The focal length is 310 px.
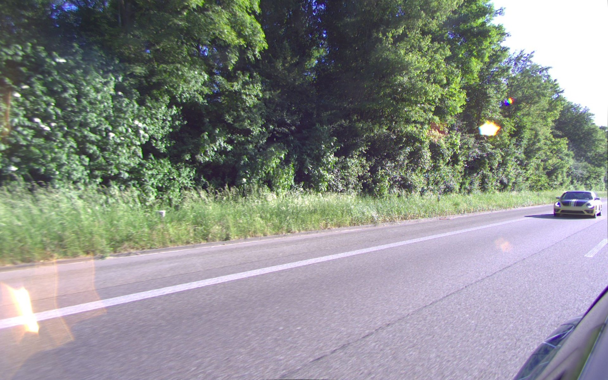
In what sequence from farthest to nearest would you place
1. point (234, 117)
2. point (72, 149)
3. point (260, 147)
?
point (260, 147) > point (234, 117) > point (72, 149)

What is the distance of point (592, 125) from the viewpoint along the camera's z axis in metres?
65.2

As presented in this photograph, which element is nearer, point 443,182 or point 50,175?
point 50,175

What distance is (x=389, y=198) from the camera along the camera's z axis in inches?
711

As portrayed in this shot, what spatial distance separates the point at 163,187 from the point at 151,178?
59 centimetres

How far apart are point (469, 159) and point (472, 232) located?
21.5 meters

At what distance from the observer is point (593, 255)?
7013 mm

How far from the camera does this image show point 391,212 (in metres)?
13.8

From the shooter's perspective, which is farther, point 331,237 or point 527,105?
point 527,105

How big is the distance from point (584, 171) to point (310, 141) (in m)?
71.6

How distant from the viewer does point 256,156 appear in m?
12.7

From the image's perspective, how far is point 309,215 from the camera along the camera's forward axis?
10.9 meters

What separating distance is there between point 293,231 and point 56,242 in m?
6.06

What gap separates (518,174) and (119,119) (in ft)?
131

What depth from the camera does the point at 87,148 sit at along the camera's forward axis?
28.6 feet

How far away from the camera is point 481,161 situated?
1196 inches

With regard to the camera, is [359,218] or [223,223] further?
[359,218]

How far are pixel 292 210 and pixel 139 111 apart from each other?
5.66 meters

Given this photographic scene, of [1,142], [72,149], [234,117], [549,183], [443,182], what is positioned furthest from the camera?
[549,183]

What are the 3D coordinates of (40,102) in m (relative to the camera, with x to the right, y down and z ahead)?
(-6.67, -2.07, 8.08)

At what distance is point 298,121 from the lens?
15110mm

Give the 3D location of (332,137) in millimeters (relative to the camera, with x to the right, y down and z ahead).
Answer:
(1565, -2223, 14896)

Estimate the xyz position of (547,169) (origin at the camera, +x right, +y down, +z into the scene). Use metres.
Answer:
(34.90, -2.22, 44.23)
